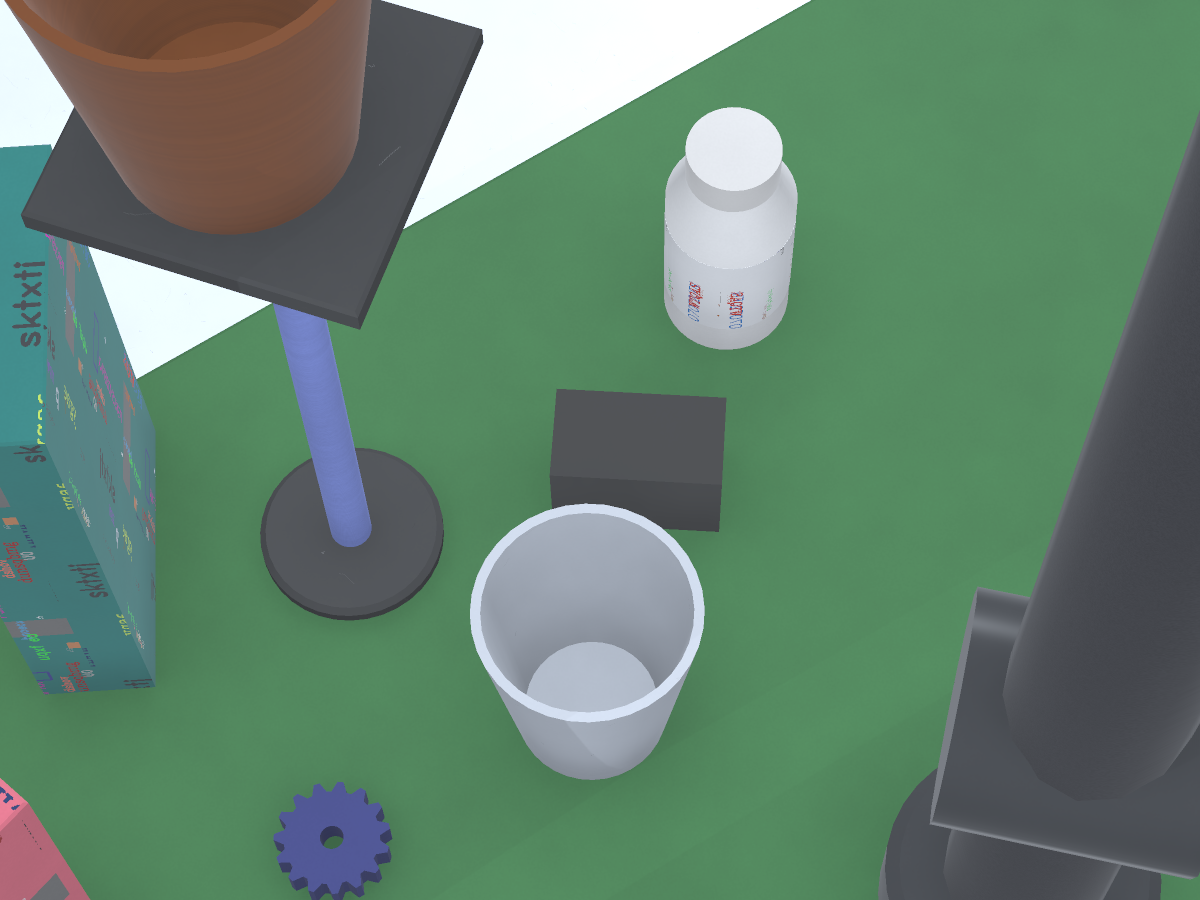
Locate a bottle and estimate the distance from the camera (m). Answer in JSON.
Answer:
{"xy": [729, 231], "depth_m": 0.883}

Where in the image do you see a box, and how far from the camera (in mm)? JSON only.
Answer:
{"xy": [70, 462], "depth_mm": 770}

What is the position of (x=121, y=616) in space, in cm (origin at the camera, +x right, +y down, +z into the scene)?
(-14.3, 5.0, 84.5)

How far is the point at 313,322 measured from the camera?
773mm

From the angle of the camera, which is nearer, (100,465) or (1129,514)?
(1129,514)

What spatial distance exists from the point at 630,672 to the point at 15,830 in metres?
0.265

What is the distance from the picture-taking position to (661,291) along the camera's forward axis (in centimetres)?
95.9

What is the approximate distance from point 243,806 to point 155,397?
0.483ft

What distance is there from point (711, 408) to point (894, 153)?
139mm

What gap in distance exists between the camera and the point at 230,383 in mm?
946

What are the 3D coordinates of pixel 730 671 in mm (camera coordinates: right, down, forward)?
(42, 71, 900)

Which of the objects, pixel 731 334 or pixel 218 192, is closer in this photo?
pixel 218 192

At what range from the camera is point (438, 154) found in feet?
5.864

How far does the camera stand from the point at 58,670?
88.1cm

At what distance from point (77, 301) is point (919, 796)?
0.288 meters

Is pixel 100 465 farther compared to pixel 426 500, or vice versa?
pixel 426 500

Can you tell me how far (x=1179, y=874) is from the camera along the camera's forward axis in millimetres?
714

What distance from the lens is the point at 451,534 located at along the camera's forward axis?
0.922 meters

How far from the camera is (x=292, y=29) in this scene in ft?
1.931
